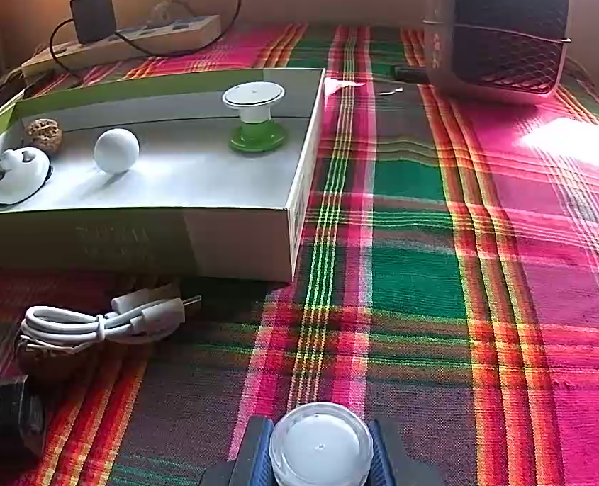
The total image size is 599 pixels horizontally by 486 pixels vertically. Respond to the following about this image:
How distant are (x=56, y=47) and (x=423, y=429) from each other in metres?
0.62

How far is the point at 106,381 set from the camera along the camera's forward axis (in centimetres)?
13.9

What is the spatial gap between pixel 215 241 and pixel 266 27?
17.41 inches

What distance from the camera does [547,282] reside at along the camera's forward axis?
167 millimetres

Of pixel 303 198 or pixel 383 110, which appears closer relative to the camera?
pixel 303 198

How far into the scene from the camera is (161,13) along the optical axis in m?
0.46

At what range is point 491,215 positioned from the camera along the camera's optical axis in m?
0.20

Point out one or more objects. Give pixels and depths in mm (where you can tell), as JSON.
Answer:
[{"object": "round white jar", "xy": [320, 454], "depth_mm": 102}, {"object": "cloth", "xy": [532, 307], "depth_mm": 157}, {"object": "white cable", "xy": [105, 320]}]

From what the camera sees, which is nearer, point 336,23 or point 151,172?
point 151,172

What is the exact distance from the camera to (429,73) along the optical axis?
0.32 metres

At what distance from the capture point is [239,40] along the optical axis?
1.506 feet

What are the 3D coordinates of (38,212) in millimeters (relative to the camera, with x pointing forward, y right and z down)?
(157, -107, -17)

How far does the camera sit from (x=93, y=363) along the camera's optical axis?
0.473 ft

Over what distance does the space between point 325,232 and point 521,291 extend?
0.09 metres

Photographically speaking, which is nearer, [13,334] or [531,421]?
[531,421]

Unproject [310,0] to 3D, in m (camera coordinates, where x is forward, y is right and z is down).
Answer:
(0.505, 0.011, -0.318)

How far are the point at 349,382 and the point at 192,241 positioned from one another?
0.08 metres

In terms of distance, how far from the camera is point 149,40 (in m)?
0.43
